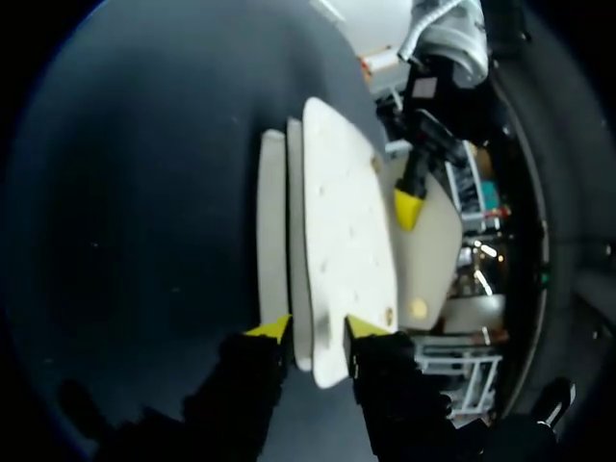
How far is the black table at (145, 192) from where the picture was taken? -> ~83 mm
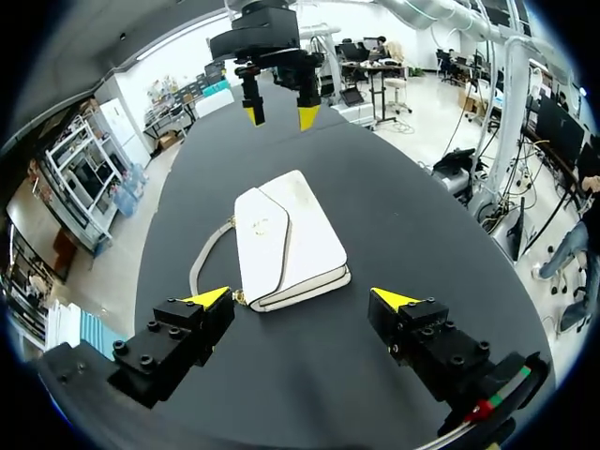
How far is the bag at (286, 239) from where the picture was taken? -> ~255 mm
